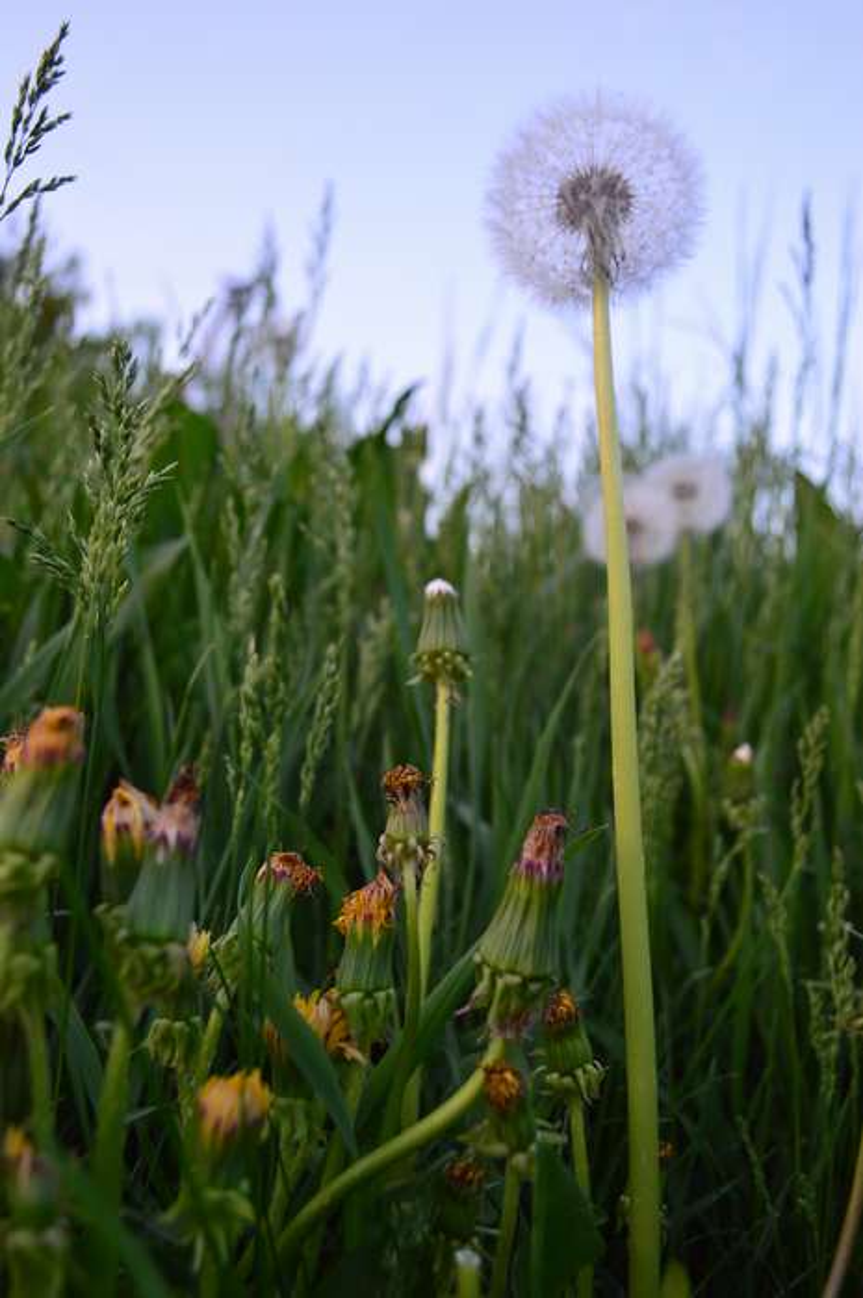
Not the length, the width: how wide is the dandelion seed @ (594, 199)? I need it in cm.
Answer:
4.4 cm.
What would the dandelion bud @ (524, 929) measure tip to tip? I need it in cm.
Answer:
3.9 cm.
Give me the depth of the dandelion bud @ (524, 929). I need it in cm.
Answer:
31.9 cm.
